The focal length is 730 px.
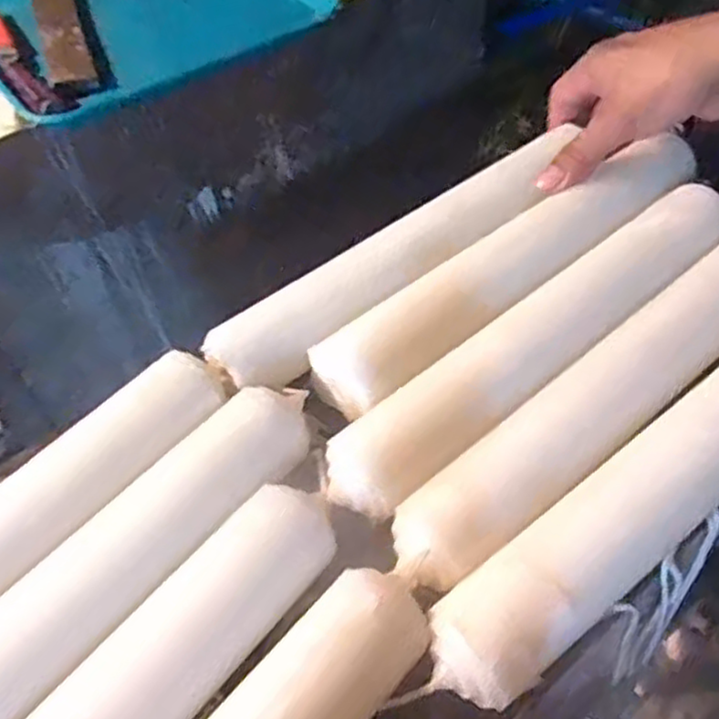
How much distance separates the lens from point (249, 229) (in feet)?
3.011

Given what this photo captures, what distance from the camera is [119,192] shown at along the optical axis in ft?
2.566

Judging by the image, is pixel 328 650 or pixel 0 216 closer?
pixel 328 650

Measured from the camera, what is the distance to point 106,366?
2.919ft

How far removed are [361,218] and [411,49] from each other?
22.8 centimetres

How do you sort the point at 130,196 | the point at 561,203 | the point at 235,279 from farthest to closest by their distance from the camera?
1. the point at 235,279
2. the point at 130,196
3. the point at 561,203

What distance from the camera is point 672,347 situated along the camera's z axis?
394 millimetres

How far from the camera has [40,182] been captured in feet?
2.367

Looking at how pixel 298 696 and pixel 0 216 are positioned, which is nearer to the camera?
pixel 298 696

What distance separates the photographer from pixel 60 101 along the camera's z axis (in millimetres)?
663

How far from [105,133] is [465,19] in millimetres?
485

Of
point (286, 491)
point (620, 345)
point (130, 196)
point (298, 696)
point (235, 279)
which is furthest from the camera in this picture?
point (235, 279)

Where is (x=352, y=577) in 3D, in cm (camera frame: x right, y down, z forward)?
(-0.3, 9.4, 31.8)

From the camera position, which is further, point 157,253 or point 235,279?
point 235,279

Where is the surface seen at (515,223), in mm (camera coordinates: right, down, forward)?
(94, -82, 433)

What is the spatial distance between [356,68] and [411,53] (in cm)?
8.1

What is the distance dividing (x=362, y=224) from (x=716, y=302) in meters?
0.658

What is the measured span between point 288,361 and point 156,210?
0.495 m

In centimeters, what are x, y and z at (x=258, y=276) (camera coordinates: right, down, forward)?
(-13.1, -10.8, 95.7)

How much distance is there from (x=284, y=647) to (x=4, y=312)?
0.607m

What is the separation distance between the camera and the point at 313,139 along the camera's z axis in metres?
0.913

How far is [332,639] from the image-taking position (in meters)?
0.293

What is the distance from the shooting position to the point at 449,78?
971 millimetres
